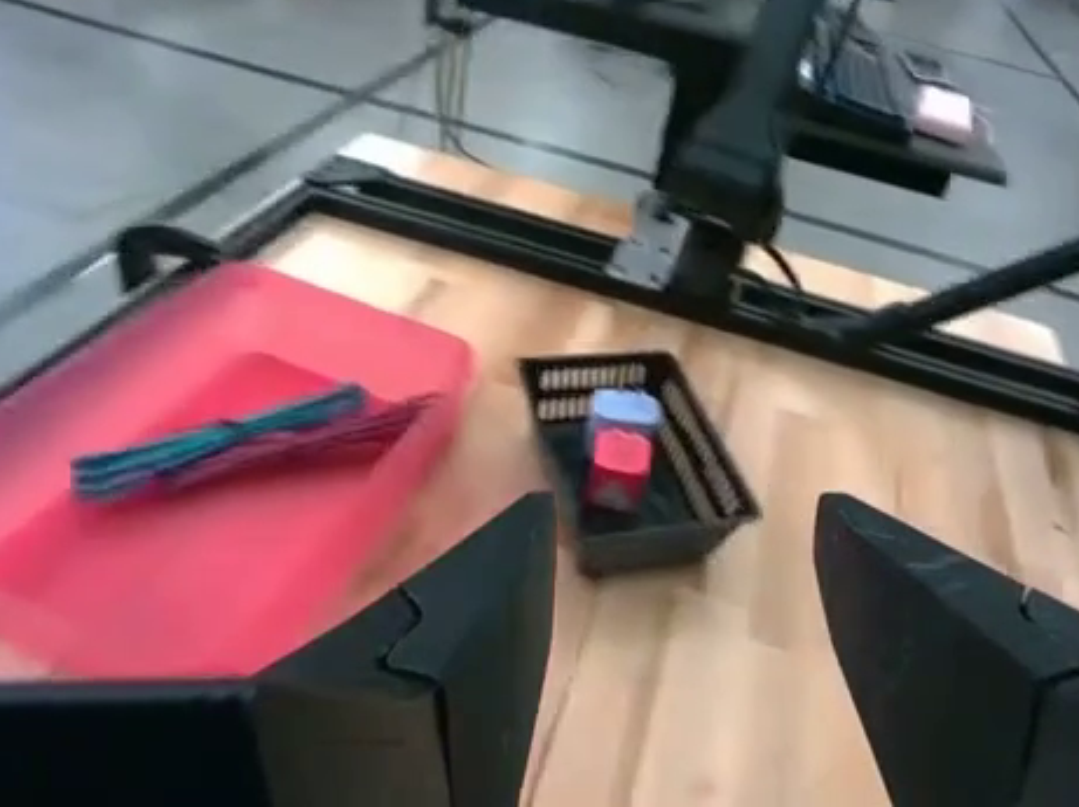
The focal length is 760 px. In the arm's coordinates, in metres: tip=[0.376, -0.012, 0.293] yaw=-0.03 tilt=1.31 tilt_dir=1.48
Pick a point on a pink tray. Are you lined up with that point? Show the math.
Pink tray: at (193, 539)
Going straight down, the gripper lands: below the image
Error right in the image ≈ -0.189 m
Error up in the image ≈ 0.212 m
Image right, in the arm's axes = (cos(yaw), sin(yaw)) = (cos(-0.03), sin(-0.03)) = (1.000, -0.030)
Image up, in the arm's axes = (-sin(yaw), cos(yaw)) = (0.030, 1.000)
Move = error right * image right + error up * image up = -0.189 * (1.000, -0.030) + 0.212 * (0.030, 1.000) = (-0.183, 0.218) m
Goal = tip + move = (0.376, -0.012) + (-0.183, 0.218) = (0.193, 0.206) m
Length of the move = sqrt((-0.183)^2 + 0.218^2) = 0.285 m
Lined up (within 0.02 m)? 0.285 >= 0.02, so no
